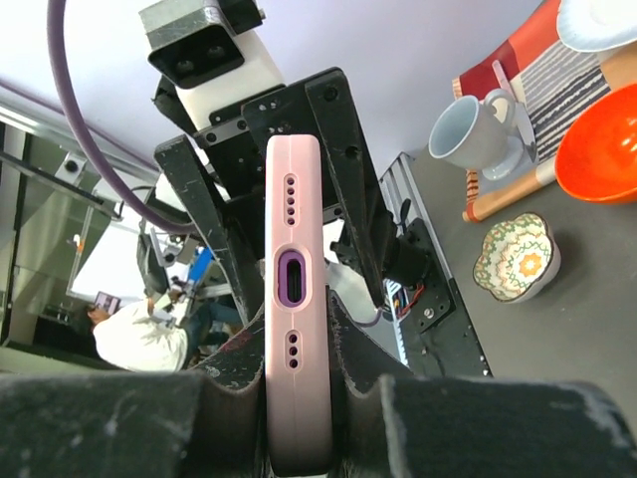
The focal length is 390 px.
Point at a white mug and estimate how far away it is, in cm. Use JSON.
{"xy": [468, 136], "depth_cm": 46.2}
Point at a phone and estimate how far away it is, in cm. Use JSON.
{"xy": [297, 356], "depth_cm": 7.6}
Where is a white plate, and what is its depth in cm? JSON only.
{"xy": [591, 25], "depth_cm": 43.5}
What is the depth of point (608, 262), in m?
0.357
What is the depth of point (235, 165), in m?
0.242
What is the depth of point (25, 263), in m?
3.913
